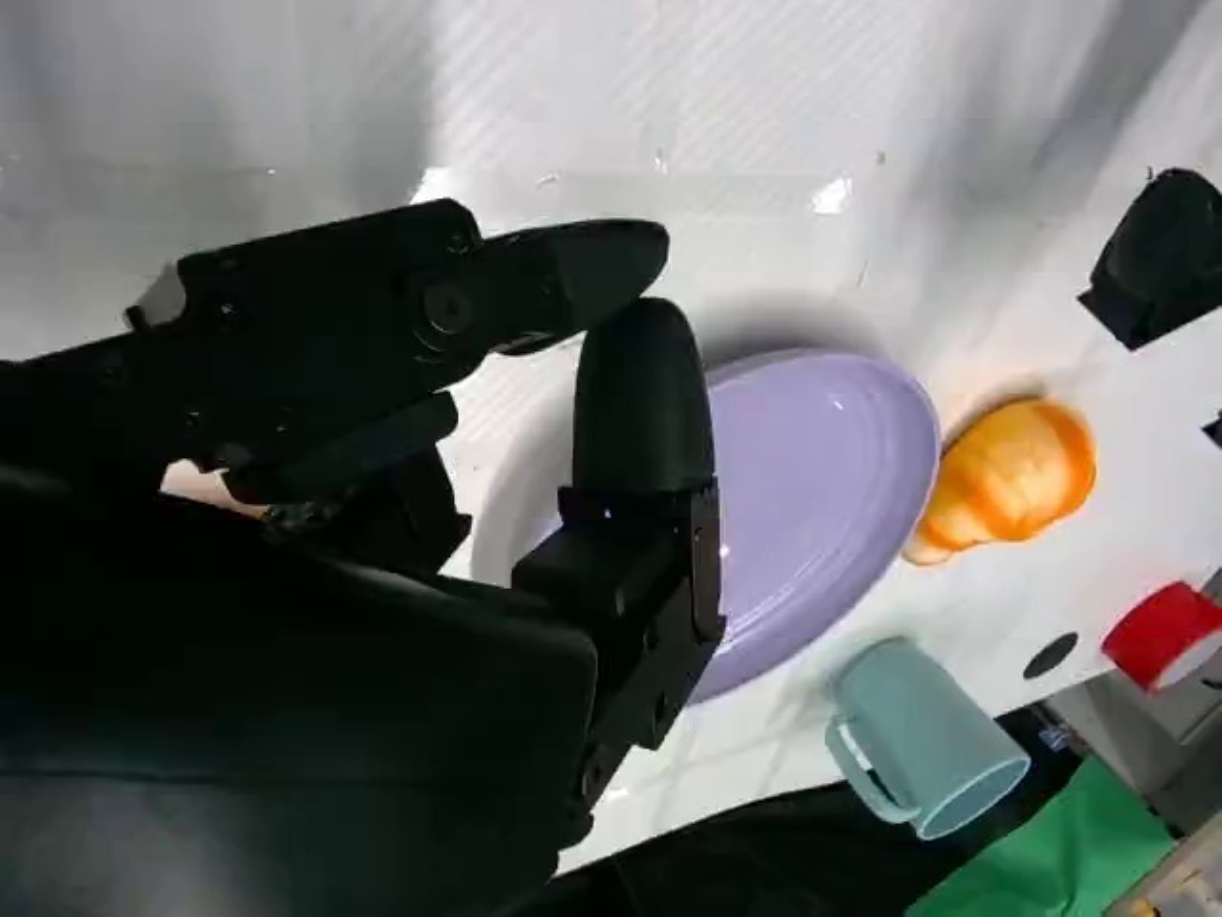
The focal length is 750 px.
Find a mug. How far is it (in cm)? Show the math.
Location: (927, 736)
Edge pixels: (859, 795), (963, 691)
Size in the image = sqrt((963 - 859)^2 + (795 - 691)^2) = 147 px
True size: about 8.8 cm
Distance = focal length * true size / size in the image = 750 * 8.8 / 147 = 44.9 cm
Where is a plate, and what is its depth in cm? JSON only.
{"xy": [820, 478], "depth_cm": 32.5}
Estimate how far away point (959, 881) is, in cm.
88.1
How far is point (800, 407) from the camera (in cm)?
29.2
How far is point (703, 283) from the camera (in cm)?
24.6
